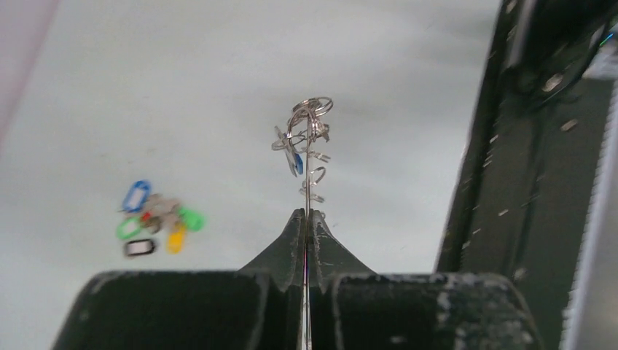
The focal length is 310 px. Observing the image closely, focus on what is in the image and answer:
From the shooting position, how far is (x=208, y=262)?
1.402 feet

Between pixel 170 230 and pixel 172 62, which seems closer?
pixel 170 230

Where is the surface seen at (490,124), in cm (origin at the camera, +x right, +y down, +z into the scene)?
(22.7, -6.5, 39.4)

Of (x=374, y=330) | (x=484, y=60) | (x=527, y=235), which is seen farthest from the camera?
(x=484, y=60)

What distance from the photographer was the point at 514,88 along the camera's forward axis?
388 mm

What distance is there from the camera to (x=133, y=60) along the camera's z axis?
49.9cm

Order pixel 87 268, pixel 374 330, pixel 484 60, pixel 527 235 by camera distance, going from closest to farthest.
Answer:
pixel 374 330 < pixel 527 235 < pixel 484 60 < pixel 87 268

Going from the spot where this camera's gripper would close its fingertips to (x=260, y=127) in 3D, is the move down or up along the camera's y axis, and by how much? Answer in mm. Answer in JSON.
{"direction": "up", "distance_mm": 86}

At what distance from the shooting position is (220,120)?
456 mm

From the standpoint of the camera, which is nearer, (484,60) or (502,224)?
(502,224)

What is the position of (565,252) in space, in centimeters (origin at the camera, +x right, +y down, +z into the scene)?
(28.9, 8.8, 35.2)

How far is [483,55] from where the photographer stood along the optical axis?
40.8 centimetres

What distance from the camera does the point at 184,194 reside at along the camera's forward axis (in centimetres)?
44.9

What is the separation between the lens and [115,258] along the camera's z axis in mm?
452

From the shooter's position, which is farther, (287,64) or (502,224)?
(287,64)

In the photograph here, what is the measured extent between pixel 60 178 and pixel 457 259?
1.936 ft

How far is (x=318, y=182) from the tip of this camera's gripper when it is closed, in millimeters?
269

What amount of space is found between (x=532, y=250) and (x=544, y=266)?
2.1cm

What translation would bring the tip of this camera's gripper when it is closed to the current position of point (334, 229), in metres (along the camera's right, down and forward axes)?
(0.032, 0.051, 0.256)

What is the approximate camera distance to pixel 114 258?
45.2cm

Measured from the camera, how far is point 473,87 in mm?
405

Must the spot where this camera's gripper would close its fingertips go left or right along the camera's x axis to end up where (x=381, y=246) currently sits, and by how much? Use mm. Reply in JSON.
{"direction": "right", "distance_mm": 90}

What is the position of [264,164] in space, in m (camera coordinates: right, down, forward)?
(-0.065, -0.015, 0.435)

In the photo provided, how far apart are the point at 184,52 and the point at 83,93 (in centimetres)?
18.4

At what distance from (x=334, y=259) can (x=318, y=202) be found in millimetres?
325

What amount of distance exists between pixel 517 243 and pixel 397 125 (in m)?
0.20

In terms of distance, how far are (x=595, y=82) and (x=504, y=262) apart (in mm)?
241
